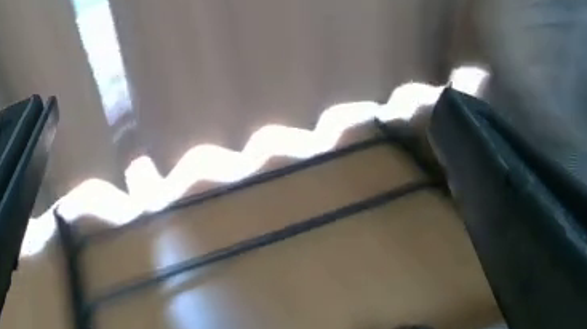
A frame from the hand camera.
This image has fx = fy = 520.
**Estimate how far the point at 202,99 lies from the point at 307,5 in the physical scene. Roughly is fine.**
29 cm

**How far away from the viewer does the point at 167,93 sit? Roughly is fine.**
104 cm

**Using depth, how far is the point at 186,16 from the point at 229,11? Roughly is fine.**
9 cm

